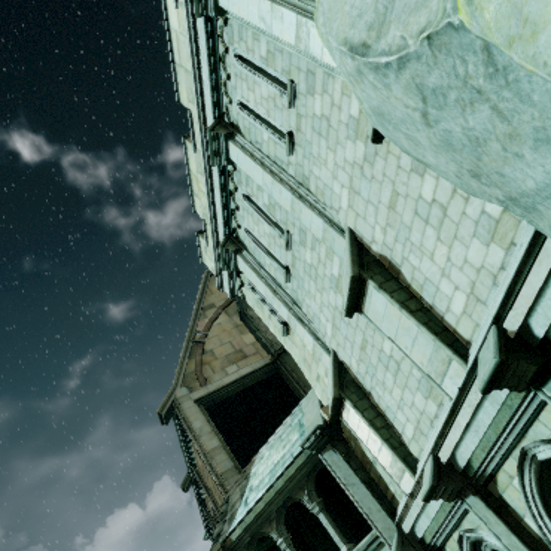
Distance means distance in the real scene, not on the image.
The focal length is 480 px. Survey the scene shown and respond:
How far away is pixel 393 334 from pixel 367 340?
1724 millimetres

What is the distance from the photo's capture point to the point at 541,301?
16.6ft

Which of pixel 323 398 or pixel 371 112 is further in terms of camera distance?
pixel 323 398

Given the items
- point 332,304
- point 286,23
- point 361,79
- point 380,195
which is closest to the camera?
point 361,79

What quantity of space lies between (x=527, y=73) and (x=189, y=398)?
16240 millimetres

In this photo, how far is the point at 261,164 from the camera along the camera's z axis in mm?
10594

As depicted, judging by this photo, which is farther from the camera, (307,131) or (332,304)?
(332,304)

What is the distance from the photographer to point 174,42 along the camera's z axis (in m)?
12.3

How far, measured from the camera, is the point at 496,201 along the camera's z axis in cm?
456

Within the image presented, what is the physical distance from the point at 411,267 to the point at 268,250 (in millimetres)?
5876

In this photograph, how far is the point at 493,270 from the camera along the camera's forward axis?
571 cm

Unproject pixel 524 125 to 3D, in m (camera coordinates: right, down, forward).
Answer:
(1.68, -0.99, 3.16)

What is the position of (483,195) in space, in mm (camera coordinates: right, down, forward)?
(2075, -777, 4658)

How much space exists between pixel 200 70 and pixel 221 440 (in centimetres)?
1141

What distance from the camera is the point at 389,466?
9.26 meters

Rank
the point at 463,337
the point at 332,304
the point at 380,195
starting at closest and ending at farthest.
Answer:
the point at 463,337 → the point at 380,195 → the point at 332,304

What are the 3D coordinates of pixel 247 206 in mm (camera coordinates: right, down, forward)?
(-659, -1726, 12455)

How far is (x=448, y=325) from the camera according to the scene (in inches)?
267

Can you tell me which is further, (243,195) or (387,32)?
(243,195)

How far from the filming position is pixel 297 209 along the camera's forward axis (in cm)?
978

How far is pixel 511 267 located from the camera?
207 inches

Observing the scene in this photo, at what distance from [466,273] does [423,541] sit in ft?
21.0

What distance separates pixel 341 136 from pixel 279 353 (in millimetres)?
11670
